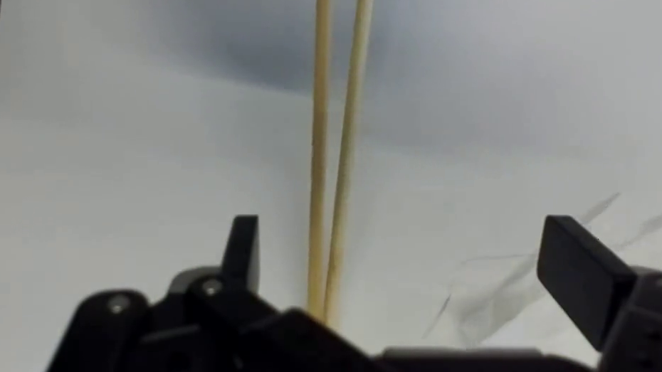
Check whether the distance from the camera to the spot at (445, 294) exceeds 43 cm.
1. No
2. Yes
1.
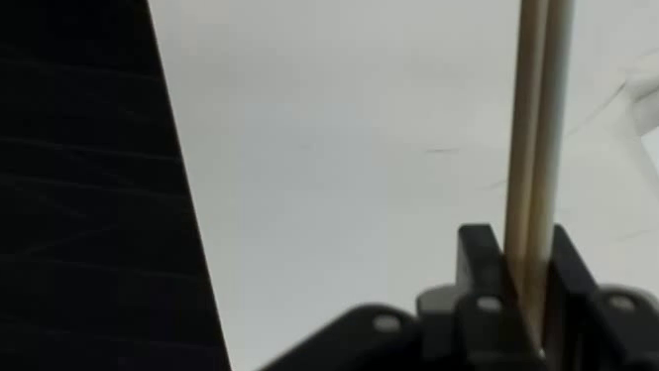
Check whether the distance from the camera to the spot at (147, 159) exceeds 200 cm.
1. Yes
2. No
2.
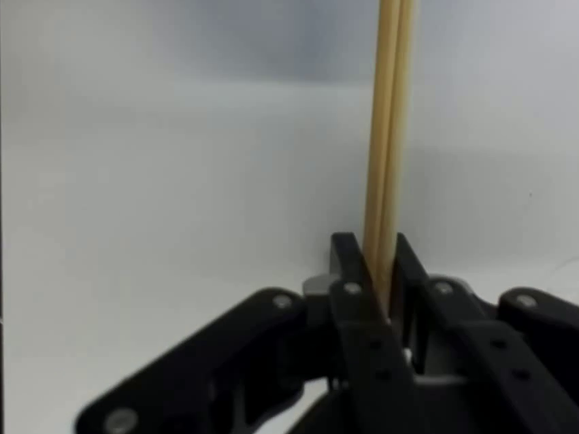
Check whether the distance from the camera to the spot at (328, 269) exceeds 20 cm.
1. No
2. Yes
1.
